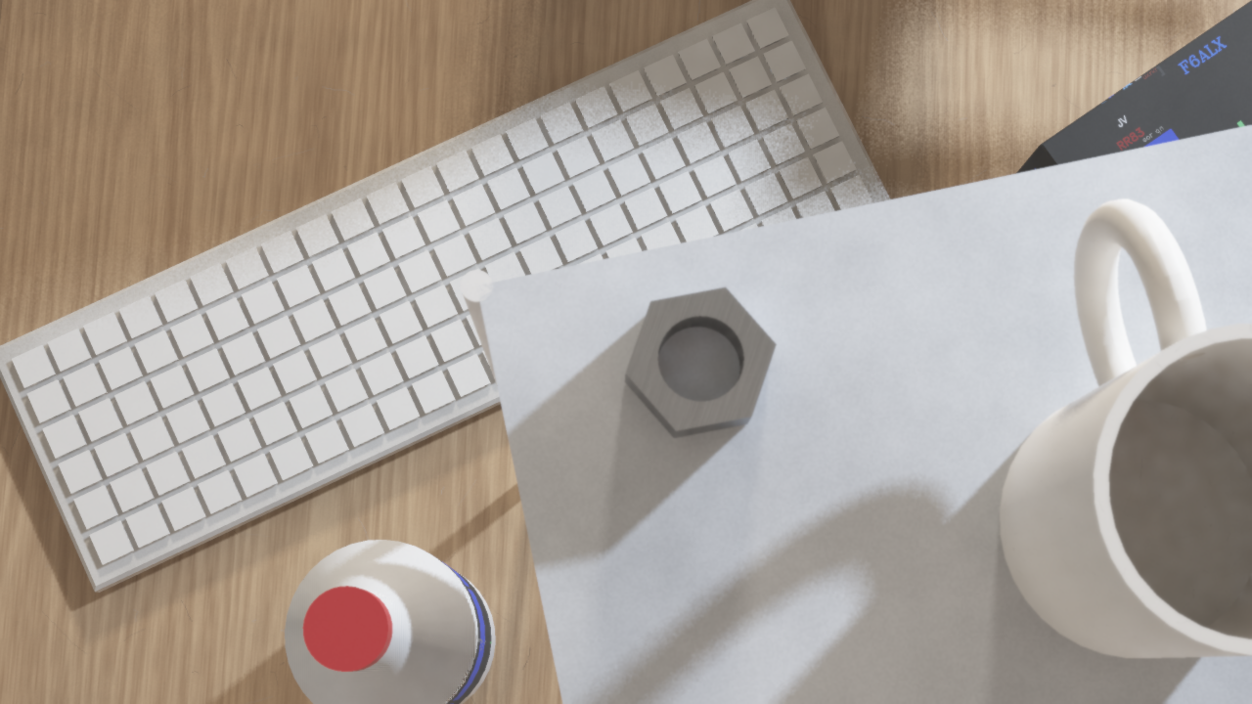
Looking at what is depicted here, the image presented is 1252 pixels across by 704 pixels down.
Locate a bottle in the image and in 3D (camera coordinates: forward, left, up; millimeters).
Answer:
[387, 629], at (770, 84, -97)

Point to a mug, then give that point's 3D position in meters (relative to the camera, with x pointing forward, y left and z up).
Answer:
[1152, 470], at (0.536, -0.129, -0.029)

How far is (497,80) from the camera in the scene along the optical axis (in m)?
1.108

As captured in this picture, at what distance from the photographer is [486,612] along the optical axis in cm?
102.1

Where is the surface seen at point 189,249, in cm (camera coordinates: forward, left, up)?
(109.4, 21.8, 5.1)

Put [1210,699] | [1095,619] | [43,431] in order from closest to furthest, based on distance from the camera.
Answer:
[1095,619] → [1210,699] → [43,431]

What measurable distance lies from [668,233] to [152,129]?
26.6 cm

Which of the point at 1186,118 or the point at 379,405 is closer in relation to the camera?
the point at 1186,118

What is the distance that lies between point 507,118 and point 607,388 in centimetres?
56.6

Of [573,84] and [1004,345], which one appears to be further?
[573,84]

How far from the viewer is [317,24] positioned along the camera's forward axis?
1.111 metres

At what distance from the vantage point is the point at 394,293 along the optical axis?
1.075 m

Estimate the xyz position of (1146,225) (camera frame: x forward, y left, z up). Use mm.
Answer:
(462, -110, 27)

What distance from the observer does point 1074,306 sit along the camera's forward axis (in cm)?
54.5

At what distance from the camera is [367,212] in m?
1.080

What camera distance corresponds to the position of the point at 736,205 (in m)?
1.083

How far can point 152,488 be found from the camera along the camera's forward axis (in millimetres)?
1063

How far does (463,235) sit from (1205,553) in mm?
599

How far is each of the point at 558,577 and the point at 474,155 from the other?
576mm
